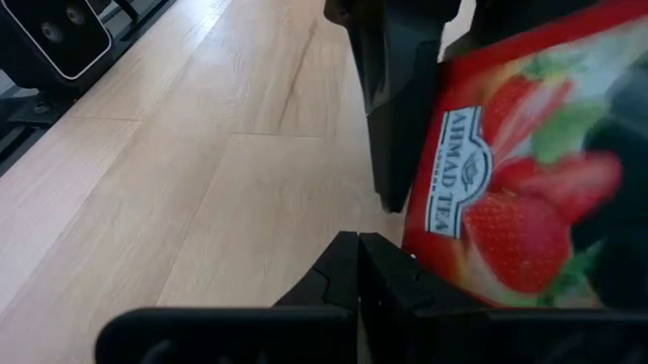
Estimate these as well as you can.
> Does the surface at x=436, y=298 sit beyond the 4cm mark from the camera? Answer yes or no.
yes
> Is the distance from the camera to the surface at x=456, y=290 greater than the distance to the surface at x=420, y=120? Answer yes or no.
no
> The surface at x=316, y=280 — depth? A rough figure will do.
7cm
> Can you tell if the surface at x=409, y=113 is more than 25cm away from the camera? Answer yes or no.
no
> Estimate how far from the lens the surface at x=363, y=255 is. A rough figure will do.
9cm
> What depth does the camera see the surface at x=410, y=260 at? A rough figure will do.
8cm
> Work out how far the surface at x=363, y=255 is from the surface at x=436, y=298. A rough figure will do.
3cm
